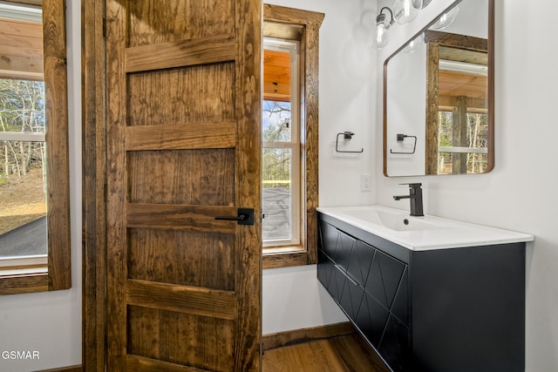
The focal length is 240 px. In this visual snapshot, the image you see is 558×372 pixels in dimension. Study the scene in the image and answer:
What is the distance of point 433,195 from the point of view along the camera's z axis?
1.39 m

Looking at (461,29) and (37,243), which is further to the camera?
(37,243)

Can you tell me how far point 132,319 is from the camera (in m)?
1.29

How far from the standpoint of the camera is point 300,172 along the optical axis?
1836mm

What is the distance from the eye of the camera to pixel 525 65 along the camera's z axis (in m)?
0.95

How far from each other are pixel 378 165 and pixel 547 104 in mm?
1002

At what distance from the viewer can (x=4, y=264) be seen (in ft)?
4.58

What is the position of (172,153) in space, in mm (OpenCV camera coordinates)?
(-555, -168, 1258)

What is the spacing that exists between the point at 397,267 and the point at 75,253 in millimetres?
1688

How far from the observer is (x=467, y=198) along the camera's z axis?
3.92 feet

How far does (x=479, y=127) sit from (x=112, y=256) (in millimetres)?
1936

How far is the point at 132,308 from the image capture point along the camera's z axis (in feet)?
4.24

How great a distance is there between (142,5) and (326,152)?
1376mm

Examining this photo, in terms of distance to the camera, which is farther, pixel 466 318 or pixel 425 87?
pixel 425 87

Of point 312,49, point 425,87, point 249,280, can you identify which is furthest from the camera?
point 312,49

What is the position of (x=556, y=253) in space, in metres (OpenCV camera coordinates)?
(0.98, 0.24, 0.85)

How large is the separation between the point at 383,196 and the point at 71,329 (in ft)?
7.04

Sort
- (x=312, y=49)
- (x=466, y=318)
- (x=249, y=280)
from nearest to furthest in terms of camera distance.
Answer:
(x=466, y=318) → (x=249, y=280) → (x=312, y=49)

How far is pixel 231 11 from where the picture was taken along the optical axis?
1188 millimetres

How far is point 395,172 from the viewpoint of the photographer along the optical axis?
5.50 feet

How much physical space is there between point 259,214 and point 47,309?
4.40 ft

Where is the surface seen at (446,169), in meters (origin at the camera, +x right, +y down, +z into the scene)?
(0.90, -0.09, 1.29)

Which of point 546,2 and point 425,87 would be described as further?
point 425,87
